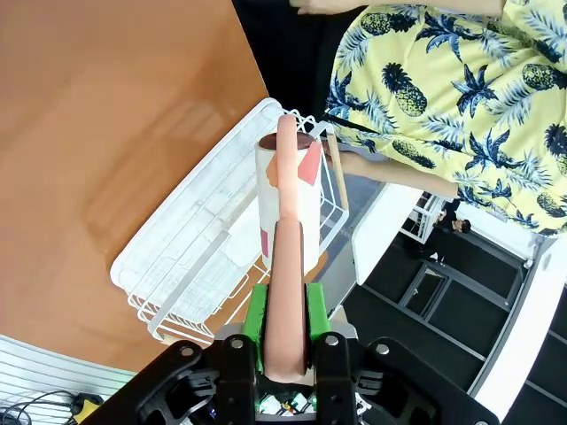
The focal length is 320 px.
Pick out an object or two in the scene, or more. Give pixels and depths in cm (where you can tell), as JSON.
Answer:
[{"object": "cylinder", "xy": [306, 189]}, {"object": "rack", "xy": [195, 256]}, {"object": "table", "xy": [106, 116], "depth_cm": 34.6}]

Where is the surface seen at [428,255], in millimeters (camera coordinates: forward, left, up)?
(4908, -2392, -628)

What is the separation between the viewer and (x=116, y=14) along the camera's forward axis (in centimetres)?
28.7

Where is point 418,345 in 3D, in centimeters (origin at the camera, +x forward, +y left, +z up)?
(429.5, -204.5, -193.9)

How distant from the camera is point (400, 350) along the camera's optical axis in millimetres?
100

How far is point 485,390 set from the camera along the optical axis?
346.1cm

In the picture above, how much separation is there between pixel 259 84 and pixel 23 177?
0.396m

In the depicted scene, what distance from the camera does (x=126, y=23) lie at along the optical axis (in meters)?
0.302

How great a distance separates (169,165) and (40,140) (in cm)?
20.4

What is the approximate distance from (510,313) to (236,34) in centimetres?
548.5

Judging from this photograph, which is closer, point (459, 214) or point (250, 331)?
point (250, 331)

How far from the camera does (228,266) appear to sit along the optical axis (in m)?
0.683

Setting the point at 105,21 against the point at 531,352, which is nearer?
the point at 105,21

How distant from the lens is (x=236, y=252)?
1.482 feet

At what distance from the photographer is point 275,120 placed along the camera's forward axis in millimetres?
576

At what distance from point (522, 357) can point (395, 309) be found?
2.247 meters

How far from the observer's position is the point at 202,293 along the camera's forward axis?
2.143 ft

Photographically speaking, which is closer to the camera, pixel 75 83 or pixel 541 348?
pixel 75 83
